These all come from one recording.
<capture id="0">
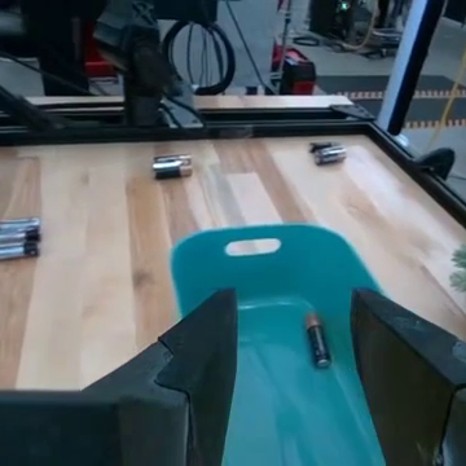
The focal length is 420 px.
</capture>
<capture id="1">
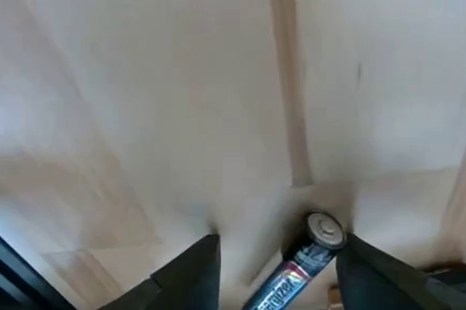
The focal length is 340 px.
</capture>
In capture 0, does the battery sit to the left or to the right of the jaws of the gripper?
left
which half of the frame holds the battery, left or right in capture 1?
right
